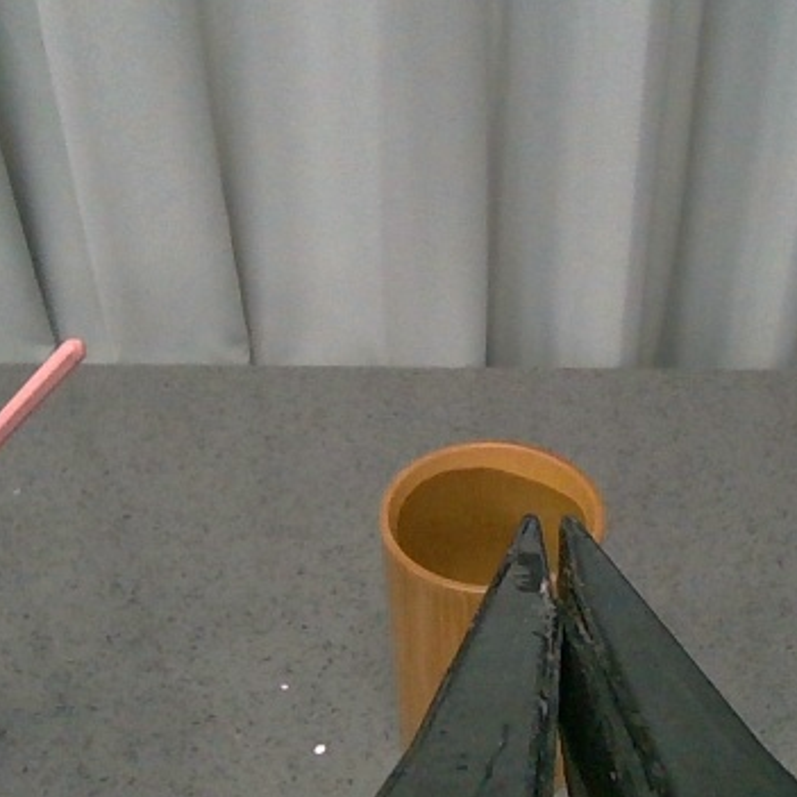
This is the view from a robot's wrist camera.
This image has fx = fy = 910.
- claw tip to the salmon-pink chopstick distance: 23.5 cm.
